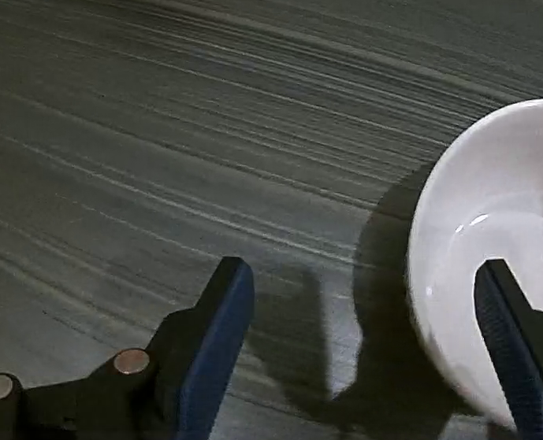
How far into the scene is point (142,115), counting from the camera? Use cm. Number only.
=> 20.6
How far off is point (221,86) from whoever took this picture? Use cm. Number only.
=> 20.7
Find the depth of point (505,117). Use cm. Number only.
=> 13.7
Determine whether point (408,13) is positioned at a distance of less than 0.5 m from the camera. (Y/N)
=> Y
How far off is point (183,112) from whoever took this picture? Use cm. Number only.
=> 20.5
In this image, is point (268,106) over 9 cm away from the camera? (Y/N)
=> Y
